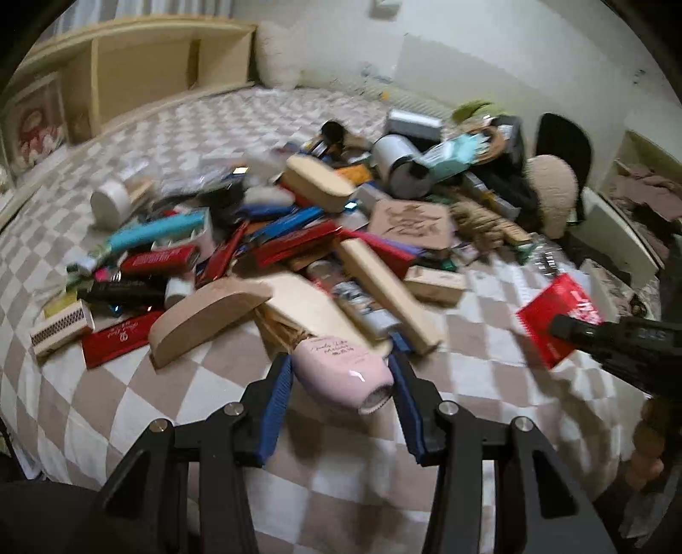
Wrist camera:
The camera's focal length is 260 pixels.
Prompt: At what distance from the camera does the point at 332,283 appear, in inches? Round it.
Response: Close to 7 inches.

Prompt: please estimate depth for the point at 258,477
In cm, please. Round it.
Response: About 10 centimeters.

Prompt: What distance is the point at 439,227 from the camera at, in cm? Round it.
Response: It's about 23 centimeters away.

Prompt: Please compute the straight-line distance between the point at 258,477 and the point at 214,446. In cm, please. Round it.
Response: Estimated: 7 centimeters.

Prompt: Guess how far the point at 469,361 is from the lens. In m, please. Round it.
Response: 0.17 meters or so.

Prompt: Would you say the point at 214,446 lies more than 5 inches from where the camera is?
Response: Nope.

